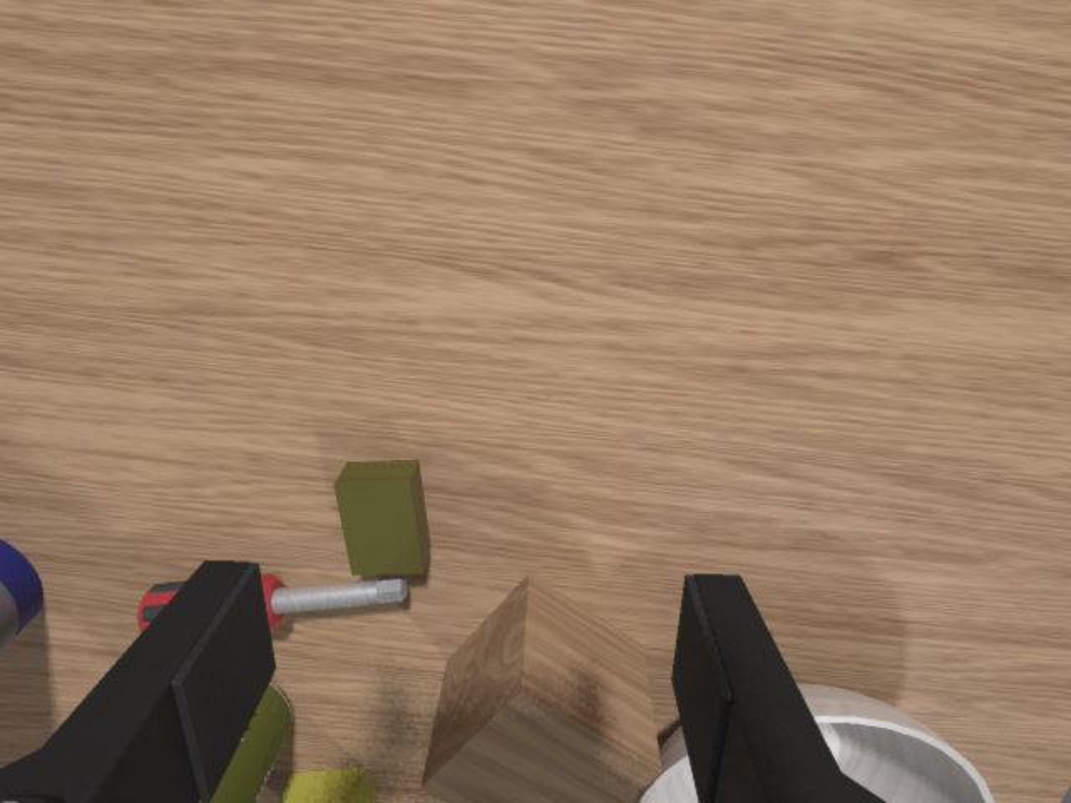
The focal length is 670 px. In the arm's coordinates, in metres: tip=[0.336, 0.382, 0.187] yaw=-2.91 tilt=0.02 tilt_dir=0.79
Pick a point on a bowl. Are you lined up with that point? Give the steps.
Bowl: at (857, 755)
Spot straight below the gripper: (519, 344)
Error right in the picture ≈ 0.159 m
Error up in the picture ≈ -0.192 m
Picture right, in the arm's axes = (cos(yaw), sin(yaw)) = (cos(-2.91), sin(-2.91)) = (-0.973, -0.230)
Picture up, in the arm's axes = (-sin(yaw), cos(yaw)) = (0.230, -0.973)
Move = error right · picture right + error up · picture up = 0.159 · (-0.973, -0.230) + (-0.192) · (0.230, -0.973) = (-0.199, 0.150) m
Target = tip + move = (0.336, 0.382) + (-0.199, 0.150) = (0.137, 0.532) m
Distance to move = √((-0.199)² + 0.150²) = 0.249 m
Lined up (within 0.02 m)? 0.249 ≥ 0.02, so no
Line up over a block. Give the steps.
Block: at (384, 517)
Spot straight below the gripper: (519, 344)
Error right in the picture ≈ -0.049 m
Error up in the picture ≈ -0.064 m
Picture right, in the arm's axes = (cos(yaw), sin(yaw)) = (cos(-2.91), sin(-2.91)) = (-0.973, -0.230)
Picture up, in the arm's axes = (-sin(yaw), cos(yaw)) = (0.230, -0.973)
Move = error right · picture right + error up · picture up = -0.049 · (-0.973, -0.230) + (-0.064) · (0.230, -0.973) = (0.033, 0.074) m
Target = tip + move = (0.336, 0.382) + (0.033, 0.074) = (0.369, 0.456) m
Distance to move = √(0.033² + 0.074²) = 0.081 m
Lined up before moving (within 0.02 m)? 0.081 ≥ 0.02, so no
